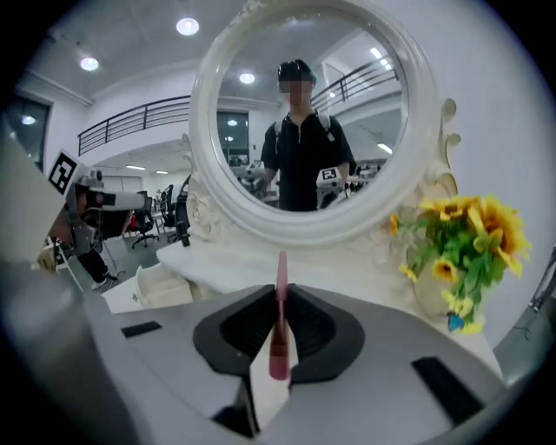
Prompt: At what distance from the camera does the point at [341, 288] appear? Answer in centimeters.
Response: 19.6

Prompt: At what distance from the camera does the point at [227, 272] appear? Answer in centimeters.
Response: 24.4

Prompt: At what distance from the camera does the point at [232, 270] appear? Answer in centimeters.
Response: 25.0

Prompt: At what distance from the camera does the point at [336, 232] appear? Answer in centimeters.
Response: 20.8

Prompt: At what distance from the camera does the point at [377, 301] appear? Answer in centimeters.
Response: 15.9

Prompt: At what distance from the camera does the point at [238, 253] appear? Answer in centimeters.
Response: 31.5

